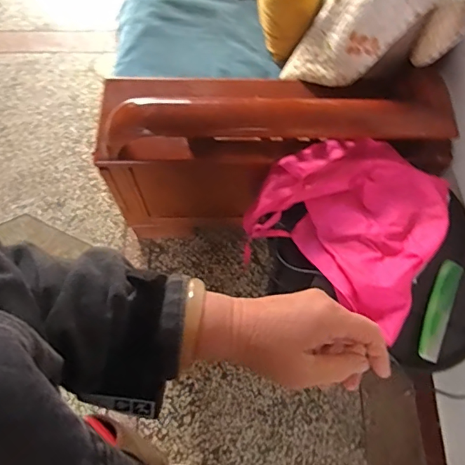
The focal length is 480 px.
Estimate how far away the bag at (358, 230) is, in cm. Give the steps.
Endpoints: (269, 171), (424, 268)
Real size ≈ 37.2 cm
Size in the image = √((424 - 269)² + (268 - 171)²) = 183 px
Distance from the camera = focal length · real size / size in the image = 480 · 37.2 / 183 = 97.6 cm
